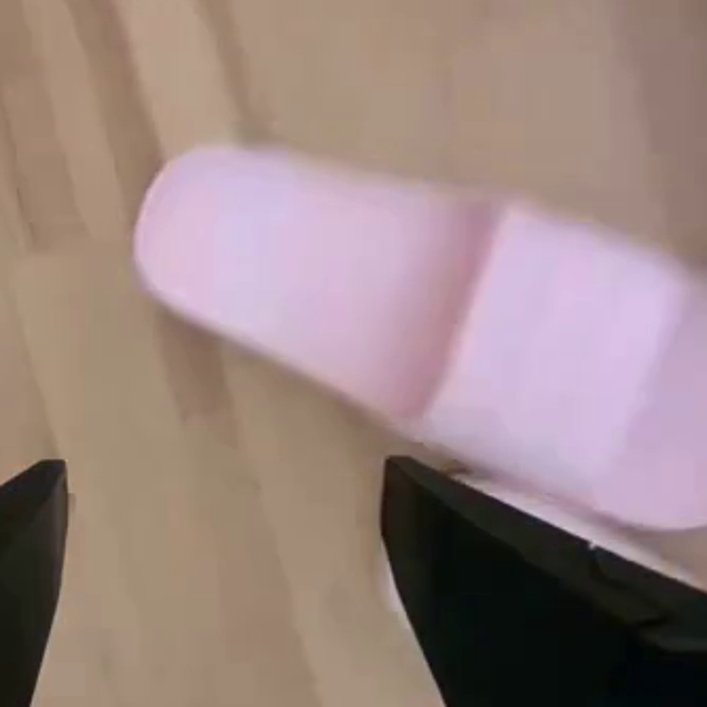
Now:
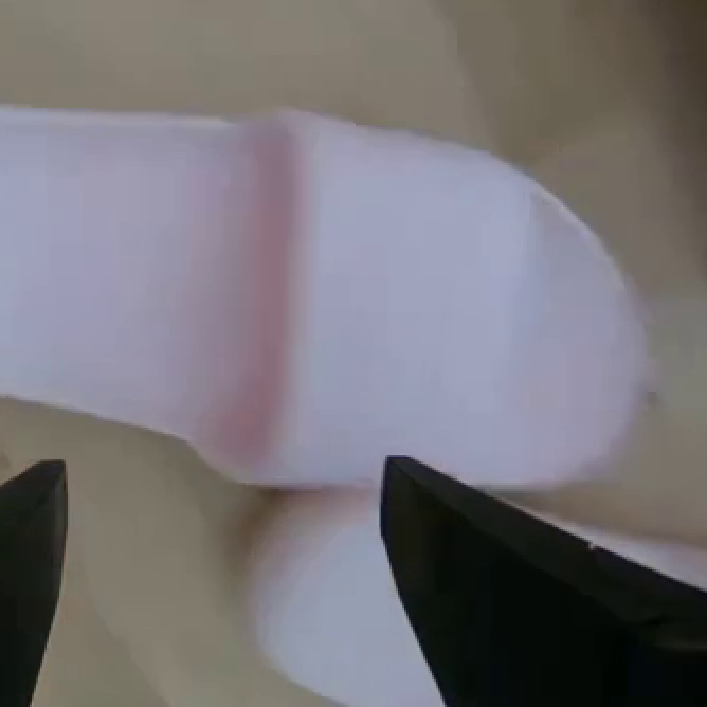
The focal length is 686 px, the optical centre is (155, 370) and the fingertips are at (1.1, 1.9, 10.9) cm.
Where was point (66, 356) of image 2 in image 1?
[295, 333]
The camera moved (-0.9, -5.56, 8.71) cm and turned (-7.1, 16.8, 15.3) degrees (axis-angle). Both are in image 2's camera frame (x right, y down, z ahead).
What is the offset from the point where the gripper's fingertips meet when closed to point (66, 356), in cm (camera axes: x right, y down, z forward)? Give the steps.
Match in image 1: (295, 333)
Lens distortion: small
With the camera's turn undone = (295, 333) rotated by (7.1, -16.8, -15.3) degrees = (68, 239)
Disparity in y = 239 - 356 = -117 px
Pixels from centre = 239 - 370 = -131 px
Depth = (focal length · move down - pixels from centre · move ahead) / disparity = (686 · (-5.56) - (-131) · 8.71) / (-117) = (-3814.16 - (-1141.01)) / (-117) = -2673.15 / (-117) = 22.8 cm
Right of the camera = (x - centre x) · depth / focal length = (66 - 155) · 22.8 / 686 = -3.0 cm
Down from the camera = (y - centre y) · depth / focal length = (356 - 370) · 22.8 / 686 = -0.5 cm
From the fingertips = (right, down, depth) - fingertips = (-3.0, -0.5, 22.8) - (1.1, 1.9, 10.9) = (-4.1, -2.4, 11.9) cm
Between the fingers? no
